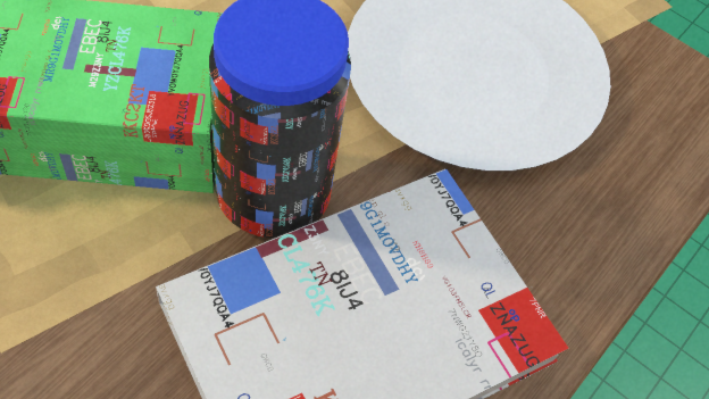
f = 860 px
1. How far off is the book @ (356, 332) from the surface at (230, 333)?
Options: 10.5 cm | 7.3 cm | 15.2 cm | 21.9 cm
7.3 cm
2. The surface at (680, 31) is how far from the camera?
Options: 310.6 cm | 159.3 cm | 605.3 cm
159.3 cm
3. What's the z-distance of the jar @ (277, 109) from the camera?
Options: 96.0 cm | 43.7 cm
43.7 cm
4. Would the book @ (356, 332) be more than 30 cm from the camera in this shot?
Options: No | Yes
Yes
5. Determine whether the box @ (93, 93) is positioned at a distance of less than 100 cm from the camera.
Options: No | Yes
Yes
